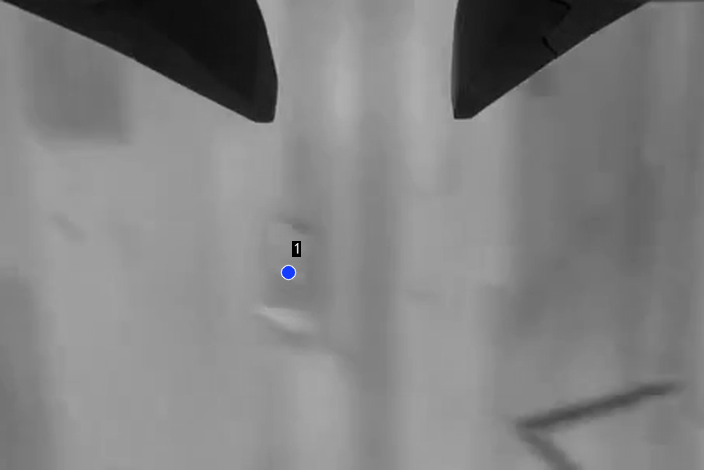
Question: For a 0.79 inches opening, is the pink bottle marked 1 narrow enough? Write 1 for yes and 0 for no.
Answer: 0

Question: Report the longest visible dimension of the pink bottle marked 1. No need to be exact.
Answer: 3 inches.

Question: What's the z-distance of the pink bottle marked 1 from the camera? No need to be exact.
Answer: 13 inches.

